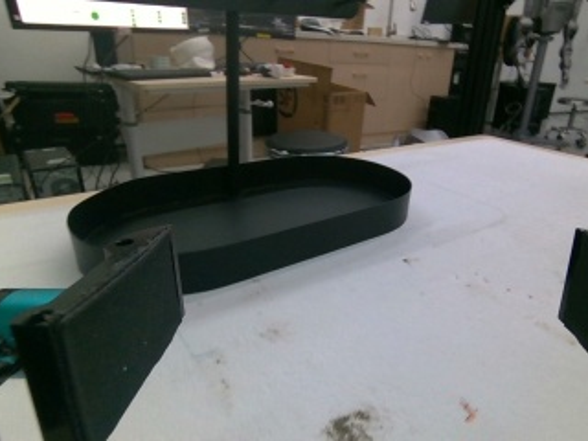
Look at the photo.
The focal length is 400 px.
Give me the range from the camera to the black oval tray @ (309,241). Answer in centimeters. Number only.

29.9

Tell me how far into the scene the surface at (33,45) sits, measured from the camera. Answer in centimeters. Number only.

260.9

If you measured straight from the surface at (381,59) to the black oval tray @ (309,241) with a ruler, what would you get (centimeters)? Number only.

297.2

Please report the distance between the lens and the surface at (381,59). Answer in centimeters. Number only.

293.0

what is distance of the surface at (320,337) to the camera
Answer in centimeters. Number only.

22.5

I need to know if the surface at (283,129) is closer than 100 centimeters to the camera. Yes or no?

no

